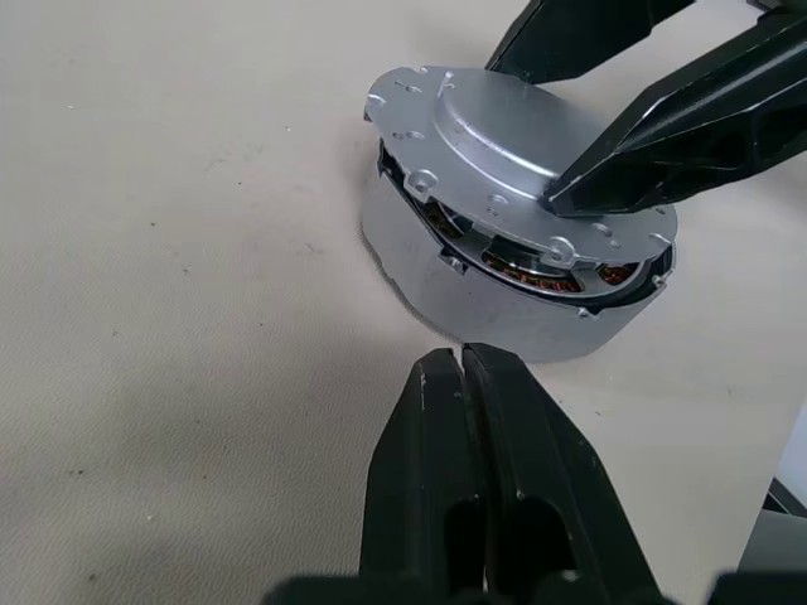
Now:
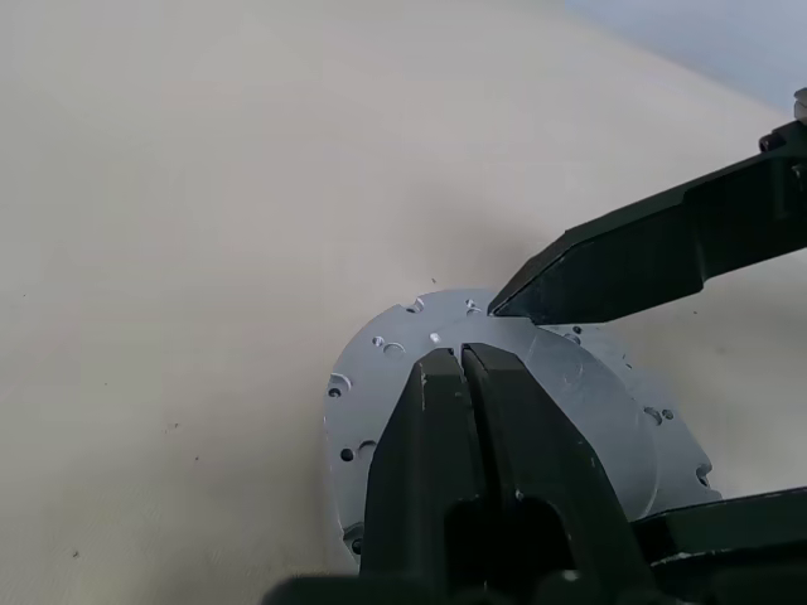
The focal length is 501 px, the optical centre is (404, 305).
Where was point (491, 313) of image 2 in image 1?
[487, 69]
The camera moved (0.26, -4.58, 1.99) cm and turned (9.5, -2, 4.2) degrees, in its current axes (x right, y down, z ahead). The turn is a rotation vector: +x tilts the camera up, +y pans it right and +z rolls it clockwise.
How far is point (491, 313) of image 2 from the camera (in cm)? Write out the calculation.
In image 1: (487, 69)
Lens distortion: small
With the camera's turn undone = (487, 69) rotated by (-9.5, 2, -4.2) degrees = (486, 157)
Parallax in y = 157 - 313 = -156 px
Pixels from centre = 157 - 305 = -148 px
Depth = (focal length × move down - pixels from centre × move ahead) / parallax = (501 × (-4.58) - (-148) × 1.99) / (-156) = (-2294.58 - (-294.52)) / (-156) = -2000.06 / (-156) = 12.8 cm
